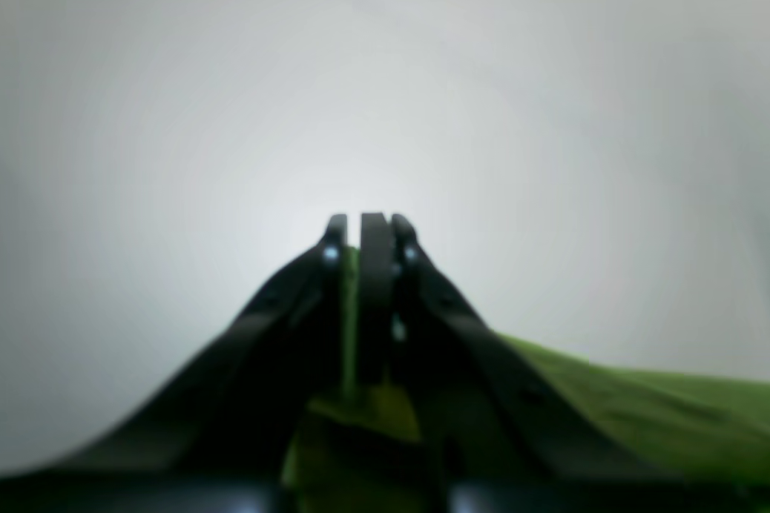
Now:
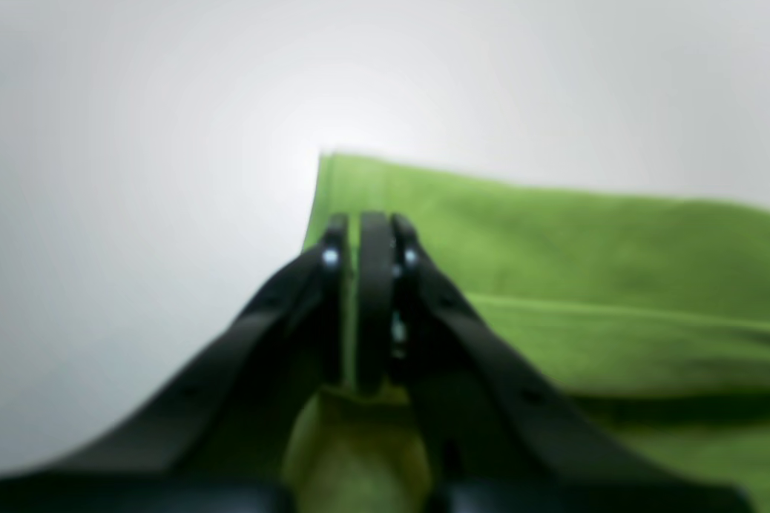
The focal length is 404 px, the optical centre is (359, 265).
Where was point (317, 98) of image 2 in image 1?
hidden
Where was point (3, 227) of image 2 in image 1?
out of view
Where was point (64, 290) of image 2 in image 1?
hidden
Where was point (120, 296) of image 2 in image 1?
hidden
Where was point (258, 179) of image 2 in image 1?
hidden
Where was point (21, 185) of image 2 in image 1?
[20, 370]
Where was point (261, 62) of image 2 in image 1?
[248, 253]
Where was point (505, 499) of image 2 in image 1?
on the gripper
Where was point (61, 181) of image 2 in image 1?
[58, 367]
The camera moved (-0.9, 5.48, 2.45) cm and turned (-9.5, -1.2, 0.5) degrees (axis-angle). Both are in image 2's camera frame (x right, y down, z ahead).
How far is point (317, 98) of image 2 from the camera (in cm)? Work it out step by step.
Match in image 1: hidden, so can't triangulate
Depth by eye ~ 18.4 cm
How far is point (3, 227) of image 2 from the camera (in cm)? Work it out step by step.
Match in image 1: out of view, so can't triangulate
Depth by eye ~ 17.1 cm
